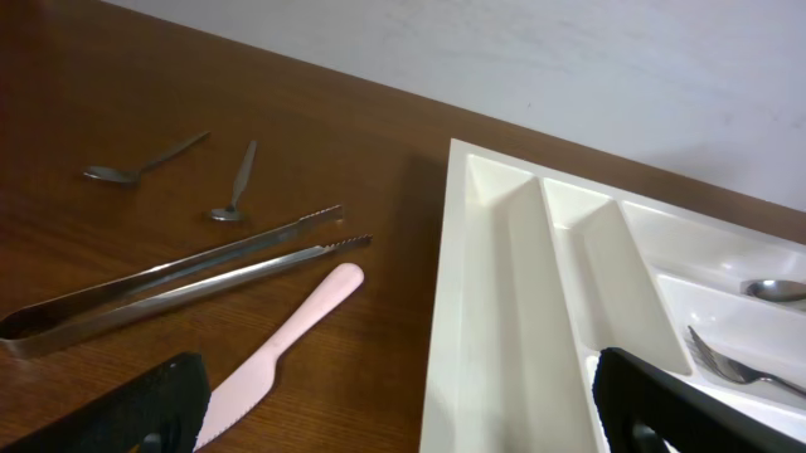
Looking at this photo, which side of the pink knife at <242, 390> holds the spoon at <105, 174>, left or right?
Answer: left
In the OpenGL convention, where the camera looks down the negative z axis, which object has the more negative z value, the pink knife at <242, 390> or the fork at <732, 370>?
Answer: the fork
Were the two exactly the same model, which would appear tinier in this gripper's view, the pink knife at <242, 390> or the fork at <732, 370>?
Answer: the fork
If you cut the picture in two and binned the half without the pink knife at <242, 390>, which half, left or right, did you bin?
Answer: right
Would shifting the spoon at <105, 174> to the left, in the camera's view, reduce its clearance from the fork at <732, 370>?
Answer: no
